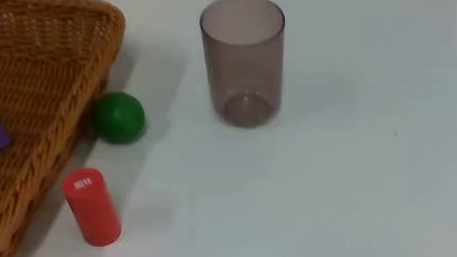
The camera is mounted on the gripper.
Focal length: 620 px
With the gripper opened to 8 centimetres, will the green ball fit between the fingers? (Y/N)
Y
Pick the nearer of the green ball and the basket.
The green ball
